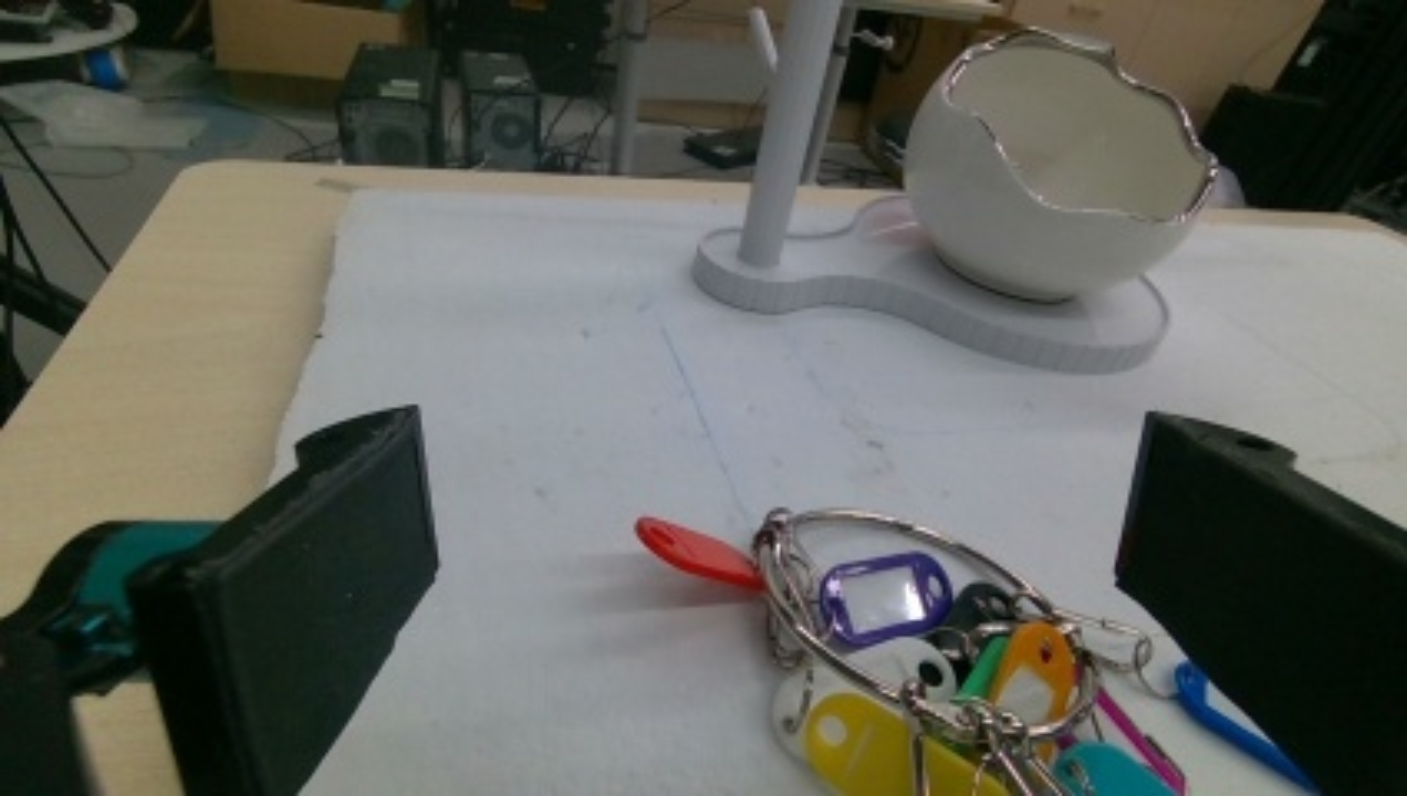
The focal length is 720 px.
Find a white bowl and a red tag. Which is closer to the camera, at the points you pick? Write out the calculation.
White bowl: pixel (1056, 160), depth ≈ 38.8 cm
Red tag: pixel (705, 555), depth ≈ 18.7 cm
Comparison: 18.7 < 38.8
Answer: red tag
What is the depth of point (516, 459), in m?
0.232
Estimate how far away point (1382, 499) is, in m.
0.291
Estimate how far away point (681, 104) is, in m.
2.565
